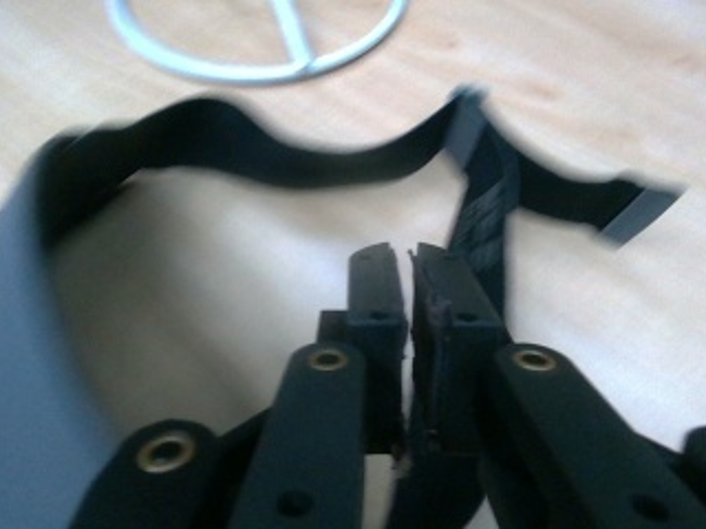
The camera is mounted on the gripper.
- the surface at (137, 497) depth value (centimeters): 5
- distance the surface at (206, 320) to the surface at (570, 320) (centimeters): 12
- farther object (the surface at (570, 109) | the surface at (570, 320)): surface at (570, 109)
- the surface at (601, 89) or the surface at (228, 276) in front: surface at (228, 276)
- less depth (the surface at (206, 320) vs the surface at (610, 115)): surface at (206, 320)
